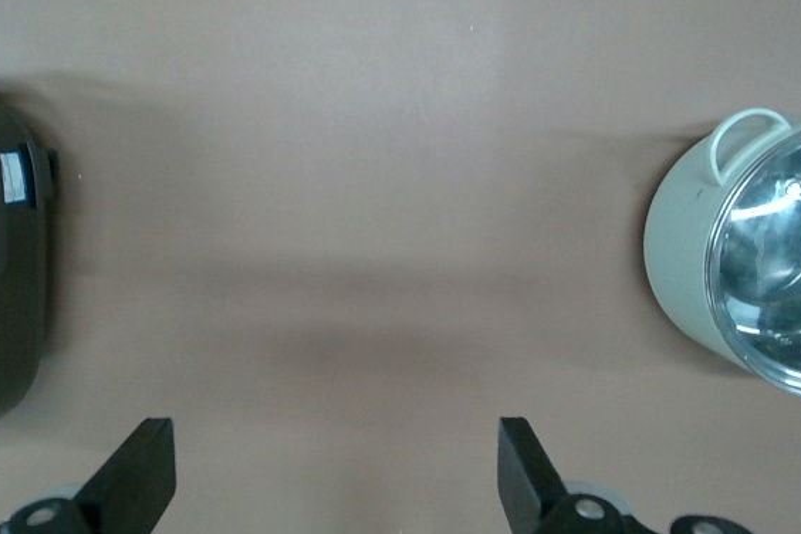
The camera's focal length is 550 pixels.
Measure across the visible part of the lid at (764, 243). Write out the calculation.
Physical span ≈ 18.9 cm
Edge pixels: (764, 154), (764, 377)
Span in pixels = 377 - 154 = 223 px
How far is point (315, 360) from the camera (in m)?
0.61
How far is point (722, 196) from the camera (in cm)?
46.0
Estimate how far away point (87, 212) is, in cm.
59.4
